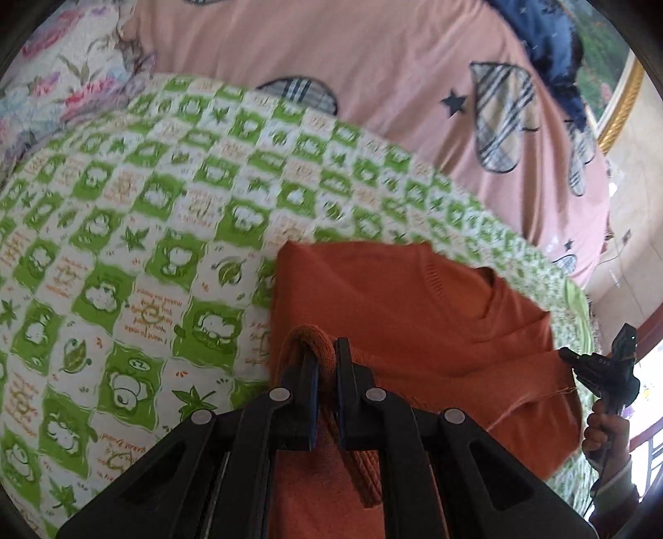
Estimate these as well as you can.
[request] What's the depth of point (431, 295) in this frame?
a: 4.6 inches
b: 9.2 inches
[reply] b
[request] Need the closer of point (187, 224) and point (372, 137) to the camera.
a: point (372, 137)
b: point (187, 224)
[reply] b
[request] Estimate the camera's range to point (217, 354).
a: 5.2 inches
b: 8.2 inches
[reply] a
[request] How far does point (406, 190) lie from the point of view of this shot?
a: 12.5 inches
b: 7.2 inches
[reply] a
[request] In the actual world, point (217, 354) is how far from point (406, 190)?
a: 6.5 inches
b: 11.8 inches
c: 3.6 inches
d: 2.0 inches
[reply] b
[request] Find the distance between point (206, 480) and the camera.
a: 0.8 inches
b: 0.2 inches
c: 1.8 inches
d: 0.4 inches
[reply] c
